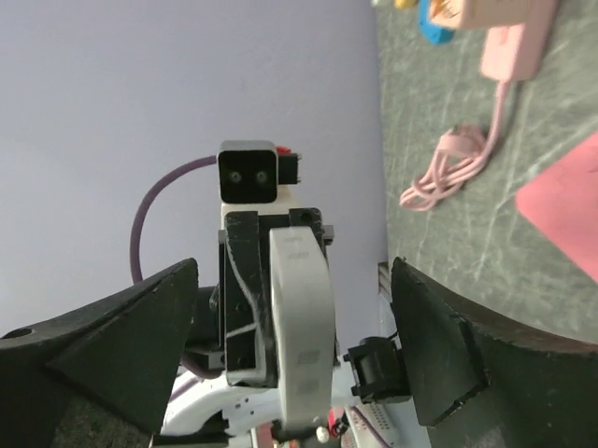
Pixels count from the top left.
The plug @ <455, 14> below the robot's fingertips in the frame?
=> No.
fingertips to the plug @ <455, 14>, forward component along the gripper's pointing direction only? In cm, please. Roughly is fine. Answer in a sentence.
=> For the fingertips to be even with the plug @ <455, 14>, the arm must advance 22 cm.
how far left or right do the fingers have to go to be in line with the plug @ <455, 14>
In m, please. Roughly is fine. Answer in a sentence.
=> The left/right gap between the gripper fingers and the plug @ <455, 14> measures 0.12 m right.
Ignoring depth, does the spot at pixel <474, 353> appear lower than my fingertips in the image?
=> Yes.
